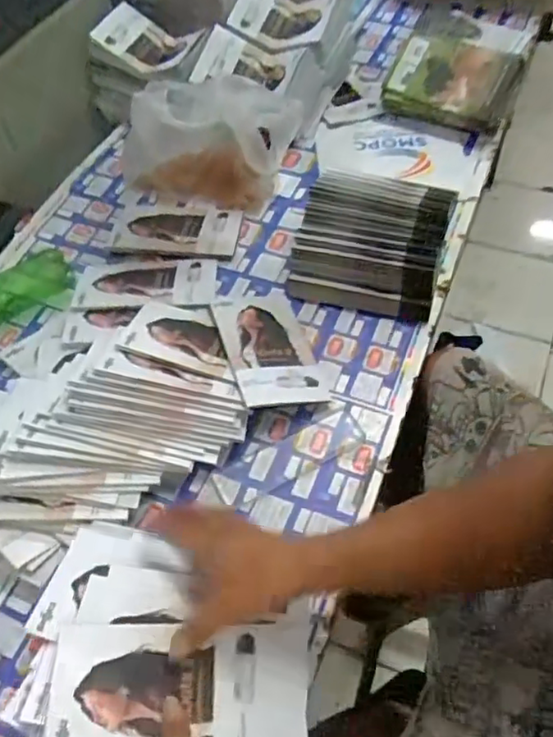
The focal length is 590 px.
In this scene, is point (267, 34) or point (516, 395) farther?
point (267, 34)

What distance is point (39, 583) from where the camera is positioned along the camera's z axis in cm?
56.1

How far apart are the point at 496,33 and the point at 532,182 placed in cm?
121.9

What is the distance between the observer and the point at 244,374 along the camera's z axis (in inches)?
25.64

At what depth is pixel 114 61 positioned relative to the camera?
949 millimetres

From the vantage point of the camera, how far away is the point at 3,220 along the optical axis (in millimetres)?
878

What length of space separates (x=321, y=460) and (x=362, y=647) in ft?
1.623

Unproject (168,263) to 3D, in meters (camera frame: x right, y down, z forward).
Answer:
(-0.144, -0.140, 0.793)

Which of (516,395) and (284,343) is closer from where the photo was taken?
(516,395)

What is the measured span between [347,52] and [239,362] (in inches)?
27.13

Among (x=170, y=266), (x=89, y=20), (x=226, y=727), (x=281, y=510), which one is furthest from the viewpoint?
(x=89, y=20)

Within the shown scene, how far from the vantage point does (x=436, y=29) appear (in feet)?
3.171

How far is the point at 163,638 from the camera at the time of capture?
0.484 m

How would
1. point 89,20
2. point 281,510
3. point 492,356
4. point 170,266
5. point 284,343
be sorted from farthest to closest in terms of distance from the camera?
point 492,356, point 89,20, point 170,266, point 284,343, point 281,510

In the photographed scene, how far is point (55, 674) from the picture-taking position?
45.6cm

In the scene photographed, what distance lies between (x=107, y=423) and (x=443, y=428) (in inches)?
13.89

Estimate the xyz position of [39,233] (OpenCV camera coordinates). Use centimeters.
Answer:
(-34.2, -19.5, 85.6)

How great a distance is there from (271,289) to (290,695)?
1.529 ft

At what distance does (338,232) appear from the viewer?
2.427 ft

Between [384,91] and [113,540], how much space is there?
0.788m

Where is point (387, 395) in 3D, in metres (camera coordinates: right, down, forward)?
(0.127, 0.031, 0.678)

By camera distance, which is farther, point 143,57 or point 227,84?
point 143,57

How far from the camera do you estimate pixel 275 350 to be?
0.687 metres
